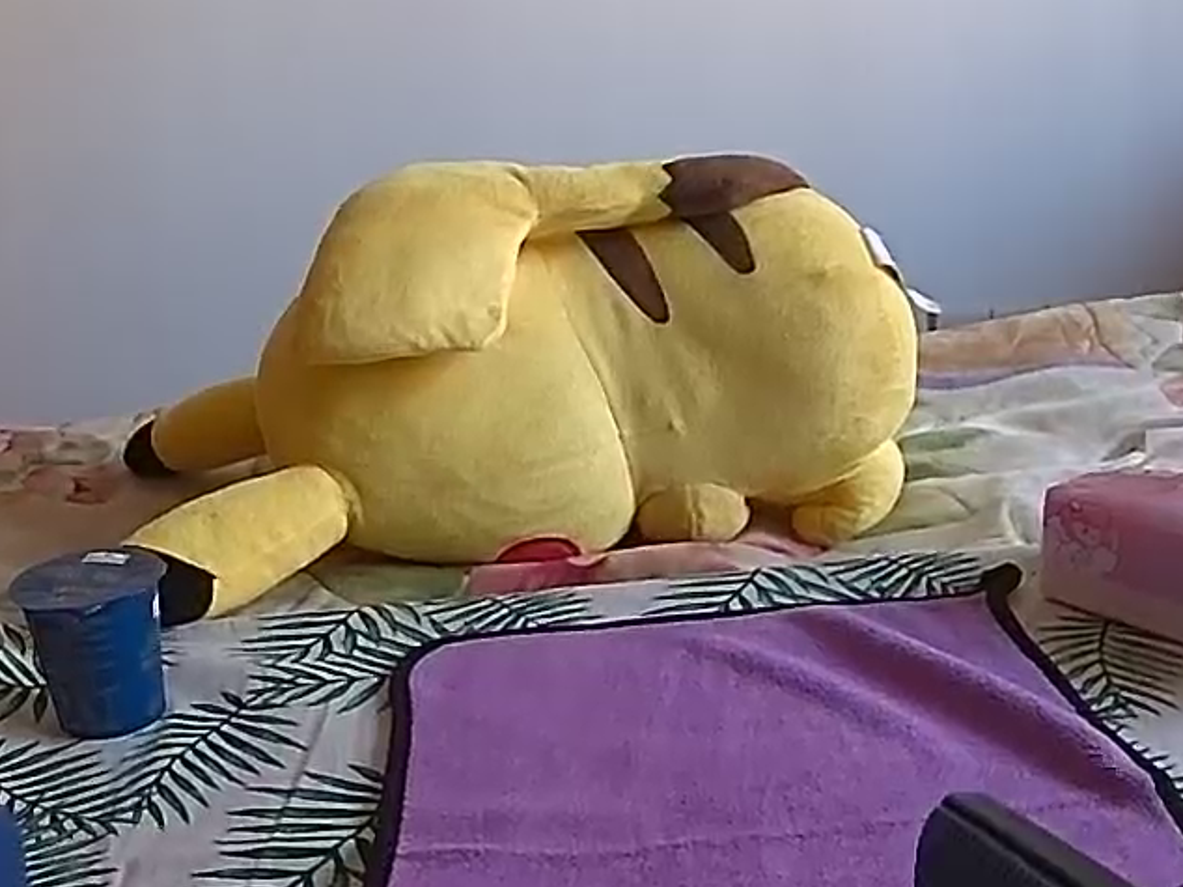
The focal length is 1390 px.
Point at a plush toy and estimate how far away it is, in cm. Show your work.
Pixel: (502, 359)
Edge pixels: (494, 164), (538, 540)
Size in pixels = √((538 − 494)² + (540 − 164)²) = 379 px
Physical size ≈ 21.5 cm
Distance from the camera = focal length × physical size ÷ size in pixels = 1390 × 21.5 ÷ 379 = 78.9 cm
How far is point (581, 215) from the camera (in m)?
0.785
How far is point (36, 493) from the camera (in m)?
0.929
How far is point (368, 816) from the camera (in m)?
0.505
